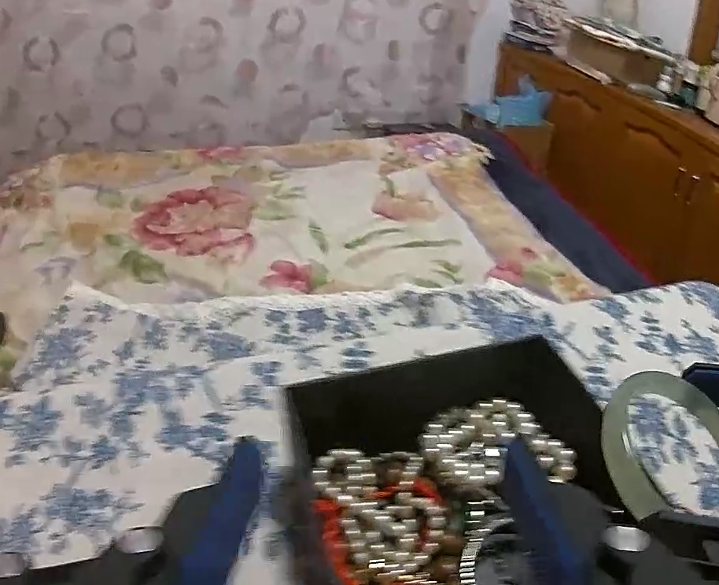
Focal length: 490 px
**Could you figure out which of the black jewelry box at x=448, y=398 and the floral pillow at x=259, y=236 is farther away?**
floral pillow

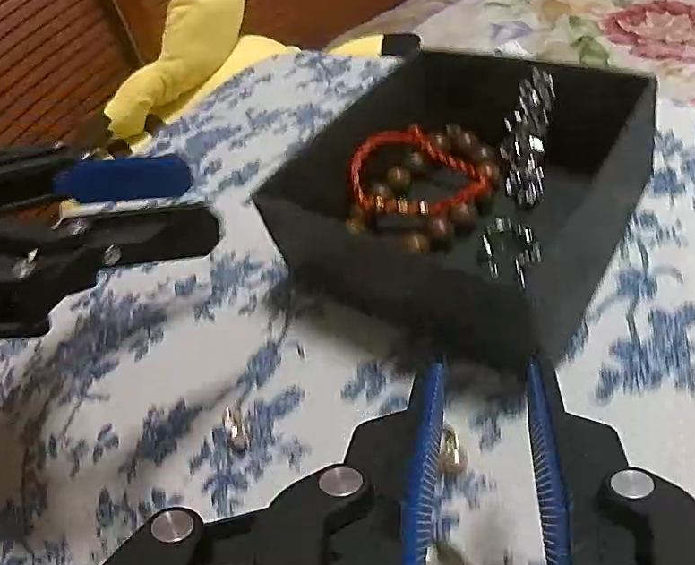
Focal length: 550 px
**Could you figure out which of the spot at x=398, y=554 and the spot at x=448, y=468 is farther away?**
spot at x=448, y=468

